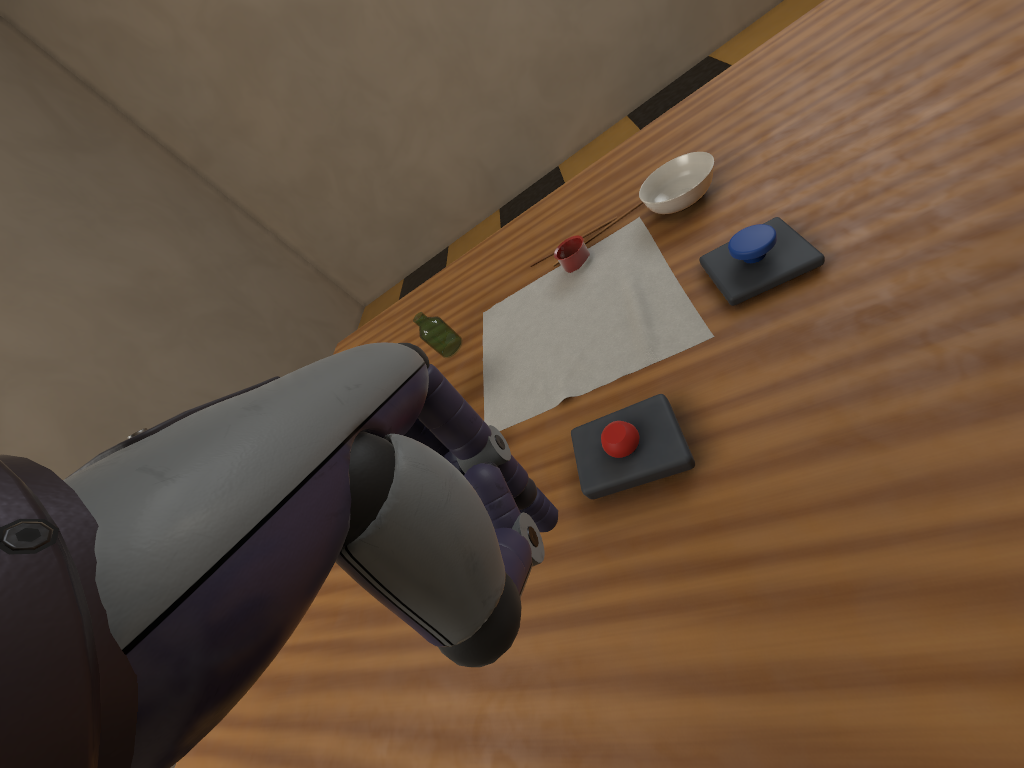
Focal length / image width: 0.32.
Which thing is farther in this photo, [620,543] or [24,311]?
[24,311]

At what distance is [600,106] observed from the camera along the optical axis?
276.4cm

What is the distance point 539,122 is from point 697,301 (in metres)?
2.896

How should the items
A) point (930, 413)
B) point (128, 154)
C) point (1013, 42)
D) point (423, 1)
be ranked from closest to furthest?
point (930, 413) < point (1013, 42) < point (423, 1) < point (128, 154)

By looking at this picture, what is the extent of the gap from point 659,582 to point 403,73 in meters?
3.334

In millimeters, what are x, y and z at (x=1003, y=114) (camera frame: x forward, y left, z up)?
(484, -645, 354)

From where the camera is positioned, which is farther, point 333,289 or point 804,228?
point 333,289

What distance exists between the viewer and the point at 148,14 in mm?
2287

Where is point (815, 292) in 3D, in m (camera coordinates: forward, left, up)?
(0.501, -0.412, 0.124)

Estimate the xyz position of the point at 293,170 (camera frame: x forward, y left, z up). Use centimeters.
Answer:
(297.5, 176.3, 172.3)

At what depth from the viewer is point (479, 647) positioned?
0.295 ft

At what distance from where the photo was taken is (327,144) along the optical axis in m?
2.853

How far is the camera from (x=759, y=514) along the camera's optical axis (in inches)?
15.97

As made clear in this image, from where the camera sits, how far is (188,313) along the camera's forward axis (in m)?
2.458

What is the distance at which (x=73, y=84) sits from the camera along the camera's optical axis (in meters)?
2.447

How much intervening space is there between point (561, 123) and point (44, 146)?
10.688 ft

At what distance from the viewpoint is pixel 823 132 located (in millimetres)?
643

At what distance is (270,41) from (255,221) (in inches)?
52.93

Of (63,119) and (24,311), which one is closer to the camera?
(24,311)

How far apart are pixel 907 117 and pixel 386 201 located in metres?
3.338

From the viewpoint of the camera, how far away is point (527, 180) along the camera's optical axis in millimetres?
3125

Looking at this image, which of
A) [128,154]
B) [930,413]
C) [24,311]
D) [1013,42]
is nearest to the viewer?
[930,413]

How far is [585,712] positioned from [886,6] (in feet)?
4.313
